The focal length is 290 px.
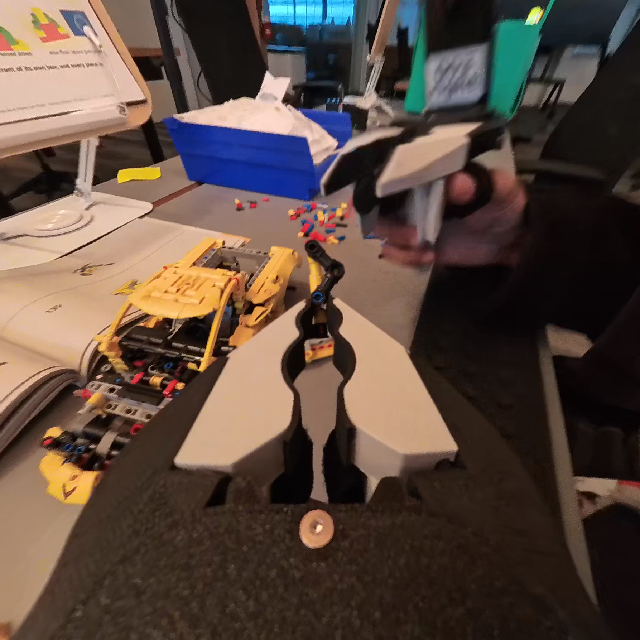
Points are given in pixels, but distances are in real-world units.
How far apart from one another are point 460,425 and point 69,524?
23.0 cm

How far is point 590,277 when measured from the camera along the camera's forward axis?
228 millimetres

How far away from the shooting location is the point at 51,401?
0.751 feet

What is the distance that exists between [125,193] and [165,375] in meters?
0.483

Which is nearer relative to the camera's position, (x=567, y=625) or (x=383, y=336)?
(x=567, y=625)

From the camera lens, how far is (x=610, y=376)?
0.235 metres

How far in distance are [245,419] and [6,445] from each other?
237 millimetres

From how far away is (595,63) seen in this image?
4.131m

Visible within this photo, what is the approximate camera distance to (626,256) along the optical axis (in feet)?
0.725

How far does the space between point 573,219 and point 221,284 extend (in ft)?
0.911

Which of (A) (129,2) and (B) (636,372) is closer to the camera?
(B) (636,372)

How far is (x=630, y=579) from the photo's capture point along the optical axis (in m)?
0.152

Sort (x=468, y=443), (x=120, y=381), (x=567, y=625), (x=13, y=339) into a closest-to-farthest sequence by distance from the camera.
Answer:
1. (x=567, y=625)
2. (x=468, y=443)
3. (x=120, y=381)
4. (x=13, y=339)

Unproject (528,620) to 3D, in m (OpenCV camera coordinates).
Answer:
(0.029, 0.042, 0.039)

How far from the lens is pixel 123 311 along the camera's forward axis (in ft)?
0.723

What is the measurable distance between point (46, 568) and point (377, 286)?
1.099 ft

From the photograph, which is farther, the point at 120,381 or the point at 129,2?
the point at 129,2

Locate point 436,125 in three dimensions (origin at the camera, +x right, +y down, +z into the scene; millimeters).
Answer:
(77, -129, 195)

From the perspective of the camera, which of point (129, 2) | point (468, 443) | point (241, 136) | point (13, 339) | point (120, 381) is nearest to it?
point (468, 443)

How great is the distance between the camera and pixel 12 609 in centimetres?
14.4

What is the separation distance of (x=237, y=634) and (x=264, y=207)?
0.526 m

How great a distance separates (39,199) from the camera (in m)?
2.059

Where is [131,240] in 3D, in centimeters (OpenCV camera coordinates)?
(-26.4, -11.0, 41.2)
